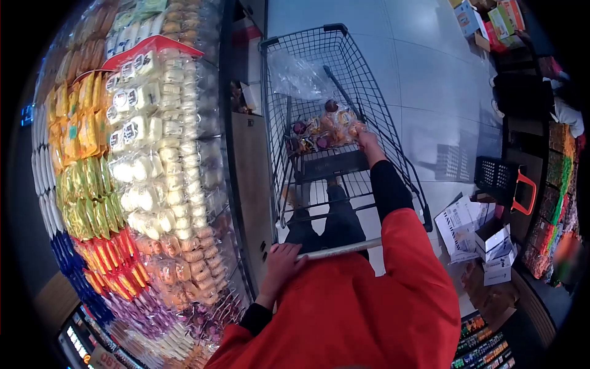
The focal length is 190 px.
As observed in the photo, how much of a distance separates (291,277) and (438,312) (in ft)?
1.39

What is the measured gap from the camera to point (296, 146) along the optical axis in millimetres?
896

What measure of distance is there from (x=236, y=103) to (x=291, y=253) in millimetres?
969

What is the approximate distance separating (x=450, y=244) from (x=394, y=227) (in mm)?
1972

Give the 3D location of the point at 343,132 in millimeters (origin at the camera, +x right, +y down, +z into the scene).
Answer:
(191, -281, 840)

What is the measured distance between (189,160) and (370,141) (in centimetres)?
58.5

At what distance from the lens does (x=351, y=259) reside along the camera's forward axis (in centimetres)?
52.9

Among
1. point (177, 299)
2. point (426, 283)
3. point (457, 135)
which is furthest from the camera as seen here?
point (457, 135)

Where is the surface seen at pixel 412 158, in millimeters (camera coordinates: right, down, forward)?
(899, -273, 1343)

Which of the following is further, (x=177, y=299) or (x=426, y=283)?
(x=177, y=299)

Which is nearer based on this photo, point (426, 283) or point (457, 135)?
point (426, 283)

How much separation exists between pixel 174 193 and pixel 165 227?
0.10 m

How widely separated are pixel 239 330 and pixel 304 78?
1030 millimetres

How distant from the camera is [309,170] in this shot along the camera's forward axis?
79.4 centimetres

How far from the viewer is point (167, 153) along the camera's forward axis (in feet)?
1.37

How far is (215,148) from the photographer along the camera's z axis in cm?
68.2

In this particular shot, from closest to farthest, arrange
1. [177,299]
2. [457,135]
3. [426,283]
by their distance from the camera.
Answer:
[426,283] < [177,299] < [457,135]

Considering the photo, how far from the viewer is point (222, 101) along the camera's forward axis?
668mm

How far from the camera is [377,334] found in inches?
7.16

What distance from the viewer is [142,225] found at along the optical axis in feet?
1.27

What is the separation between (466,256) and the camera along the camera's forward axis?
1.53 meters

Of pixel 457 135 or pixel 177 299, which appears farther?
pixel 457 135

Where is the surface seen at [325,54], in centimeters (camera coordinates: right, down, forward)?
(11.4, -69.0, 76.0)
